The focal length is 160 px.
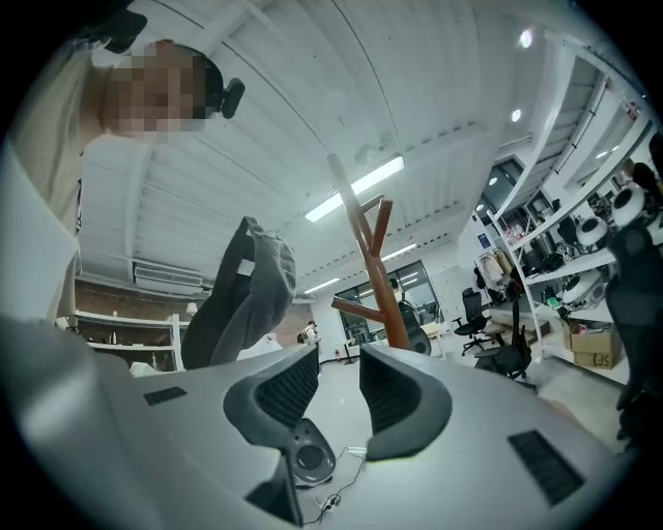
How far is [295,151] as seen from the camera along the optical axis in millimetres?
1298

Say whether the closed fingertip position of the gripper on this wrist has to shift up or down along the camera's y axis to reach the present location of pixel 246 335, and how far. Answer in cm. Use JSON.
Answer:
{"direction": "down", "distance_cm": 3.3}

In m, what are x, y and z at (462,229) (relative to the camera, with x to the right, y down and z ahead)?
(3.750, -1.157, 3.833)

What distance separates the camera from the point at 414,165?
5.650ft

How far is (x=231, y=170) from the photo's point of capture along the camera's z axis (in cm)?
124.4

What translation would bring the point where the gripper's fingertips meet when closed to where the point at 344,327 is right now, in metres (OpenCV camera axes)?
(0.291, 2.047, 5.181)

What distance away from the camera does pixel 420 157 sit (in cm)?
149.6

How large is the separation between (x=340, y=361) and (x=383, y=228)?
18.895 ft

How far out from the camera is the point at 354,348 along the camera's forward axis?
5.031 metres

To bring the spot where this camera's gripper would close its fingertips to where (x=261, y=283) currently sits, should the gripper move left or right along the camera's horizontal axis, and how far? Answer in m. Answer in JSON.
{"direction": "left", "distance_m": 0.087}

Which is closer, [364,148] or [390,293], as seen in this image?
[390,293]

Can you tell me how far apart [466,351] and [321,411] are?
2895mm

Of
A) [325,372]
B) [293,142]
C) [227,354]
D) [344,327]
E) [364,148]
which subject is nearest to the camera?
[227,354]

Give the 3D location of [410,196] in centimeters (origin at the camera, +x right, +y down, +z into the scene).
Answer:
(123.6, -119.9, 232.0)

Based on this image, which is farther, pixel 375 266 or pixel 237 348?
pixel 375 266

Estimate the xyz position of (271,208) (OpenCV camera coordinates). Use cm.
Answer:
(-84.6, -78.2, 189.1)

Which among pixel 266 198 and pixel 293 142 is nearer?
pixel 293 142

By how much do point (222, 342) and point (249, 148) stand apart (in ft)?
5.516

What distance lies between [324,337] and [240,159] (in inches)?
213.05

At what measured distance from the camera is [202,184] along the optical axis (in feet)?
4.067

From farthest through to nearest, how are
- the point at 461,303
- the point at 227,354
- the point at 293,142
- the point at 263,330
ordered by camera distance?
1. the point at 461,303
2. the point at 293,142
3. the point at 263,330
4. the point at 227,354

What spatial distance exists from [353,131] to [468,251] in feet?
15.794

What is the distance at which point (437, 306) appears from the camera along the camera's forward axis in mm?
4448

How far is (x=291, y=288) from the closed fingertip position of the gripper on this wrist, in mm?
140

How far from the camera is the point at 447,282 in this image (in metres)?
3.920

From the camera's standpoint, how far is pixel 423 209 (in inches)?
108.93

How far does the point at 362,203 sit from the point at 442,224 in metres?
2.710
